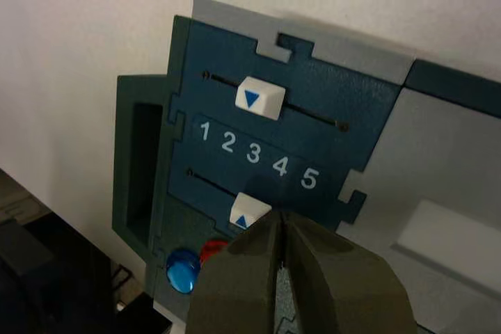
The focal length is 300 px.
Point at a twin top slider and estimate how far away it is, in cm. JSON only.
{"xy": [259, 100], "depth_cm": 12.0}
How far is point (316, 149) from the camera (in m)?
0.13
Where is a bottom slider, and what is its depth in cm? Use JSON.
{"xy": [250, 211], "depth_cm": 14.5}
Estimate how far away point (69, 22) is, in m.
0.30
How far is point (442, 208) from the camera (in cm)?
11.6
